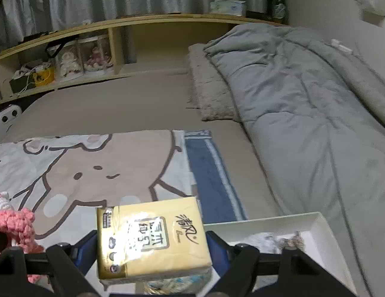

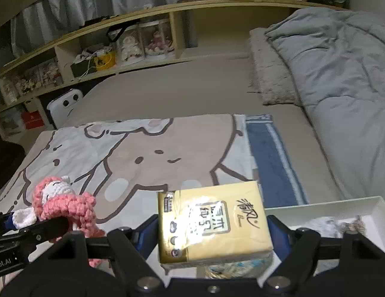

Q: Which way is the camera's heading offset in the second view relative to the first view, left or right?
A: left
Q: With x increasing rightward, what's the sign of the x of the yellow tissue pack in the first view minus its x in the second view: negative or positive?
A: negative
